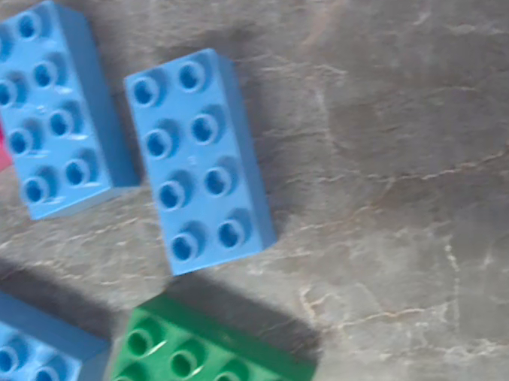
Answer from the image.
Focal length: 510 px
Panning which way, right or left, would be a mistake if you want the blue square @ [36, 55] centred in the shot?
right

If a cover slid in from the right edge of the image, would the blue square be hidden after or before the green brick @ [182, 361]?
after

Once the picture is rotated 180 degrees, which would have the larger top-origin y pixel value, the green brick @ [182, 361] or the blue square?
the blue square

